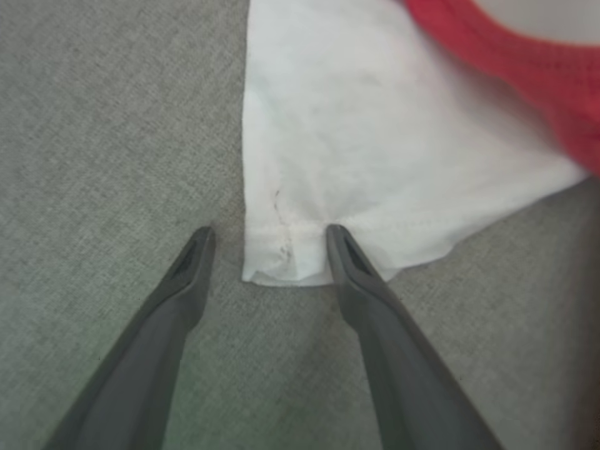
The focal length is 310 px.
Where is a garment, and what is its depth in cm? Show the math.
Location: (400, 150)
Opposite edges: (414, 23), (414, 264)
Apparent span = 264 - 23 = 241 px
Real span: about 8.1 cm
Depth = focal length * real span / apparent span = 310 * 8.1 / 241 = 10.4 cm
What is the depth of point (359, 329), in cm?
7.8
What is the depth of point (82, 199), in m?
0.094
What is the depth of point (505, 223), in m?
0.099
